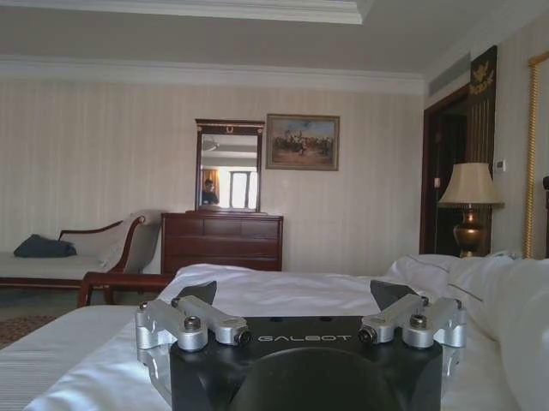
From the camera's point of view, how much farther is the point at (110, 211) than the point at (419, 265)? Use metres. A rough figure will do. Approximately 2.1 meters
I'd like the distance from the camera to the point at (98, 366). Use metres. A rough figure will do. Approximately 0.7 meters
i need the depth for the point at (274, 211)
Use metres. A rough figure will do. Approximately 3.7 meters
